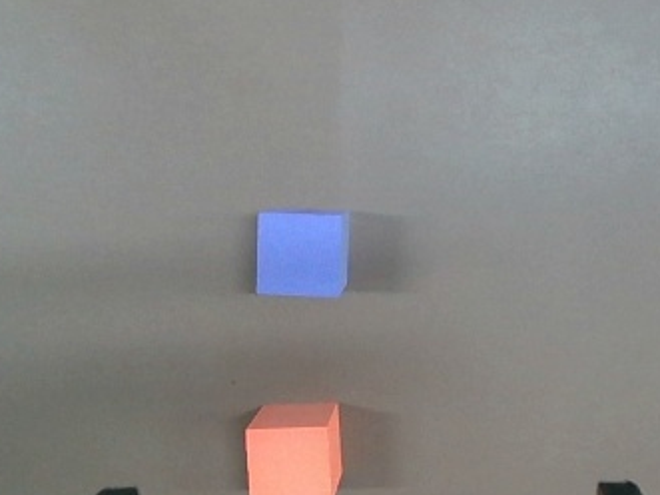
Input: If a waterline drawn on the image rose steadily from its bottom edge, which of the small matte sky-blue cube at (304, 244) or the orange block at (290, 438) would it reach last?
Output: The small matte sky-blue cube
Input: Treating the image as a 2D array with row 0 at the bottom, is the orange block at (290, 438) in a higher-numbered row than the small matte sky-blue cube at (304, 244)?
Output: No
